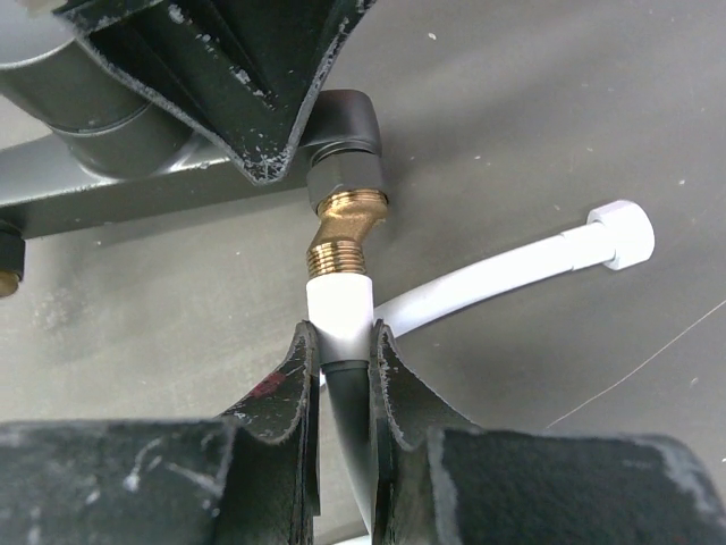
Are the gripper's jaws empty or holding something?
Holding something
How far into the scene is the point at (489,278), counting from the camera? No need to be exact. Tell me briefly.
17 centimetres, roughly.
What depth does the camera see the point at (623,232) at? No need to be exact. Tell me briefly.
About 16 centimetres.
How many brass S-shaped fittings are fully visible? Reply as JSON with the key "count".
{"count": 1}
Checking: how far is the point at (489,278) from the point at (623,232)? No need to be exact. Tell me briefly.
roughly 5 centimetres
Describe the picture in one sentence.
A black gripper holds the white end of a hose up to a brass fitting on a dark faucet-like fixture, over a grey surface.
